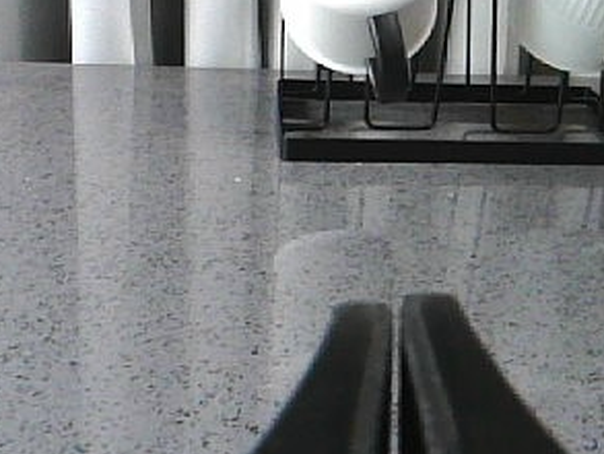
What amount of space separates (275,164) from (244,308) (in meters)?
0.173

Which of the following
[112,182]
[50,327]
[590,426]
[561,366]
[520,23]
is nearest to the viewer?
[590,426]

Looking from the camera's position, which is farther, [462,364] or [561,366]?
[561,366]

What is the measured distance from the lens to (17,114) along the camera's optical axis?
65.1cm

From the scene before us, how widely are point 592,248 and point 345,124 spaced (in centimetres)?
21.0

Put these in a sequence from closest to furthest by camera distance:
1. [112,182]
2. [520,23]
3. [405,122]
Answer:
1. [112,182]
2. [520,23]
3. [405,122]

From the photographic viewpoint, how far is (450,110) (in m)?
0.680

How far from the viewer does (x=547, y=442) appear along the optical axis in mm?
81

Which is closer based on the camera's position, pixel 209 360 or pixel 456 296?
pixel 209 360

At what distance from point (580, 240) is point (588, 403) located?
0.145m

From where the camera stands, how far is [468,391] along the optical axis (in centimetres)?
9.0

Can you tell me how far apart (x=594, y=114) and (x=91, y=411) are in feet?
1.417

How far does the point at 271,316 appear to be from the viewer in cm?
41.9

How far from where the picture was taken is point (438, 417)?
8.7 centimetres

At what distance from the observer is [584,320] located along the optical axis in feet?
1.367

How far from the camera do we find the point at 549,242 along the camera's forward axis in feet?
1.600

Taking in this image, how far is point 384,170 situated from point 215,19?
0.824 feet

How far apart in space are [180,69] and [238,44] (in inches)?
1.85

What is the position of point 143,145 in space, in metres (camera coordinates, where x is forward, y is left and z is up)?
(0.606, 0.092, 0.048)

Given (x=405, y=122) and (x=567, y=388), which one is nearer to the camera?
(x=567, y=388)

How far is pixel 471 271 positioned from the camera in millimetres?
458

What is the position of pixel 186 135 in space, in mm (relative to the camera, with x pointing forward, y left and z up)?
(623, 70, 56)

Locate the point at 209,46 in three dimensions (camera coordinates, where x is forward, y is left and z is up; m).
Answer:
(0.773, 0.071, 0.137)
